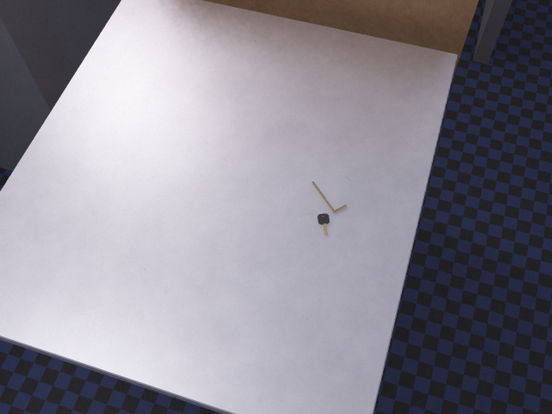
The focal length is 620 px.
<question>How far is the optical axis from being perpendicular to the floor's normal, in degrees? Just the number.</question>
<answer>60</answer>
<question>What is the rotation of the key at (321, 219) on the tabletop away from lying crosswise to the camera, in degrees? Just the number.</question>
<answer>85</answer>
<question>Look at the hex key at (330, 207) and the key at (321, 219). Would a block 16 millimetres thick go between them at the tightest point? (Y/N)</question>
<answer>N</answer>
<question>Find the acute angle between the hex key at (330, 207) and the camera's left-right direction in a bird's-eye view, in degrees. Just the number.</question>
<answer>60</answer>
